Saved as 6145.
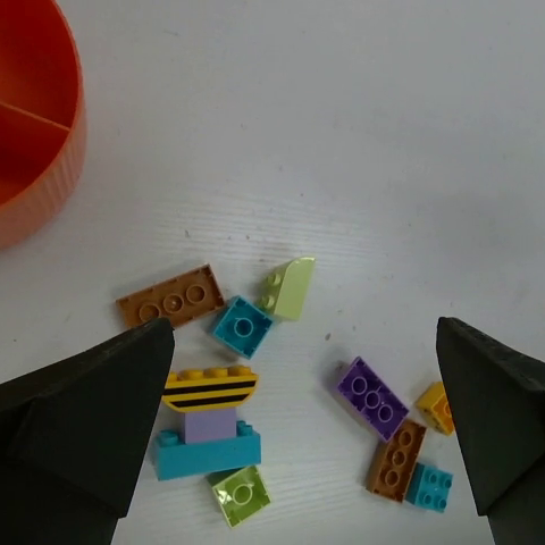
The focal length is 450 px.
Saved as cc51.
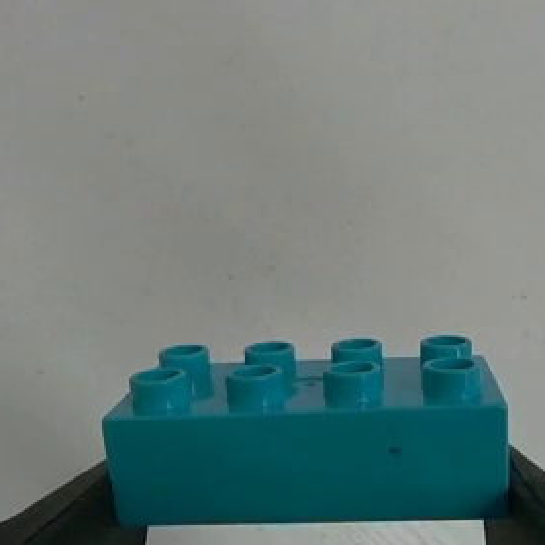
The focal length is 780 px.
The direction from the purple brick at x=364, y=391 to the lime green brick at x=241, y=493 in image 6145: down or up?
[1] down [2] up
1
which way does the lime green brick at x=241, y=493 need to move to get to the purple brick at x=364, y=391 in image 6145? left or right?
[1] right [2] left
1
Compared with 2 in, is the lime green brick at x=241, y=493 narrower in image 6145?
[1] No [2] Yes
2
